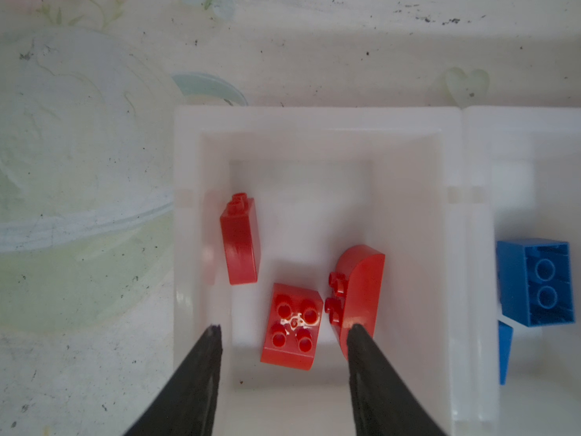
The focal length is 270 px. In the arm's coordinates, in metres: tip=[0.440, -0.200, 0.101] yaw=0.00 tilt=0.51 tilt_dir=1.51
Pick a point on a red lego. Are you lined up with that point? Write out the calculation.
Red lego: at (291, 335)
Going straight down, the gripper lands at: (283, 276)
Gap right in the picture ~ 0.005 m
Gap up in the picture ~ -0.028 m
Picture right, in the arm's axes = (cos(yaw), sin(yaw)) = (cos(0.00), sin(0.00)) = (1.000, 0.000)
Picture up, in the arm's axes = (-sin(yaw), cos(yaw)) = (0.000, 1.000)
Move = gap right * picture right + gap up * picture up = 0.005 * (1.000, 0.000) + (-0.028) * (0.000, 1.000) = (0.005, -0.028) m
Target = tip + move = (0.440, -0.200) + (0.005, -0.028) = (0.445, -0.228) m
Distance to move = sqrt(0.005**2 + (-0.028)**2) = 0.028 m
Lined up (within 0.02 m)? 0.028 >= 0.02, so no
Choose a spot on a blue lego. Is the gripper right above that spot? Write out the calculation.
Blue lego: at (532, 261)
Going straight down, the gripper lands at: (283, 276)
Gap right in the picture ~ 0.157 m
Gap up in the picture ~ 0.012 m
Picture right, in the arm's axes = (cos(yaw), sin(yaw)) = (cos(0.00), sin(0.00)) = (1.000, 0.000)
Picture up, in the arm's axes = (-sin(yaw), cos(yaw)) = (0.000, 1.000)
Move = gap right * picture right + gap up * picture up = 0.157 * (1.000, 0.000) + 0.012 * (0.000, 1.000) = (0.157, 0.012) m
Target = tip + move = (0.440, -0.200) + (0.157, 0.012) = (0.597, -0.188) m
Distance to move = sqrt(0.157**2 + 0.012**2) = 0.157 m
Lined up (within 0.02 m)? 0.157 >= 0.02, so no
